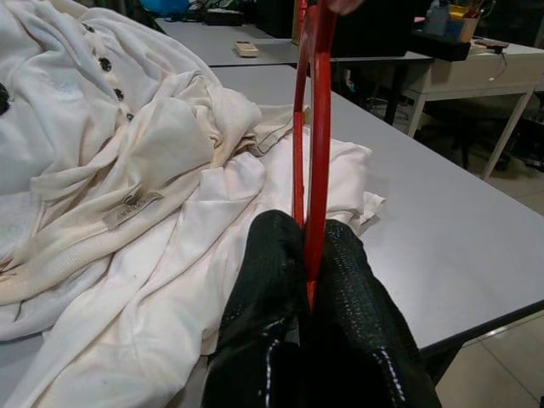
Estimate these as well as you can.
<question>What is the Euclidean distance between the surface at <125, 297> and the surface at <21, 192>?</question>
<answer>11 cm.</answer>
<question>Estimate the camera's range to the surface at <53, 104>.</question>
<answer>25 cm.</answer>
<question>which is deeper the surface at <125, 297> or the surface at <54, 79></question>
<answer>The surface at <54, 79>.</answer>
<question>Depth reading at the surface at <21, 192>?</question>
<answer>24 cm.</answer>
<question>Give me the depth of the surface at <47, 59>.</question>
<answer>26 cm.</answer>
<question>Can you tell me which is farther away, the surface at <411, 236> or the surface at <76, 232>?</question>
<answer>The surface at <411, 236>.</answer>
<question>I want to know how far the surface at <53, 104> is from the surface at <411, 236>.</question>
<answer>31 cm.</answer>
